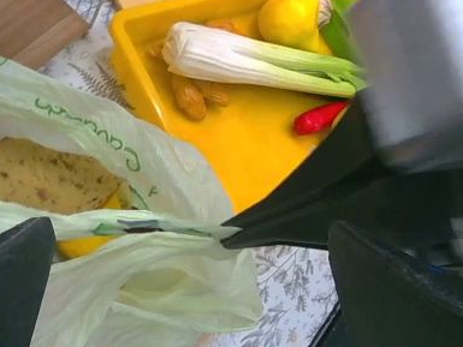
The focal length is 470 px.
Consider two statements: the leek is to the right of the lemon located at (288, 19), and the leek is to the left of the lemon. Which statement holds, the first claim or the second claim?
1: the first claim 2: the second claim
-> 2
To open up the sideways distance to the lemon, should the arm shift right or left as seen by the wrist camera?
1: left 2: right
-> 1
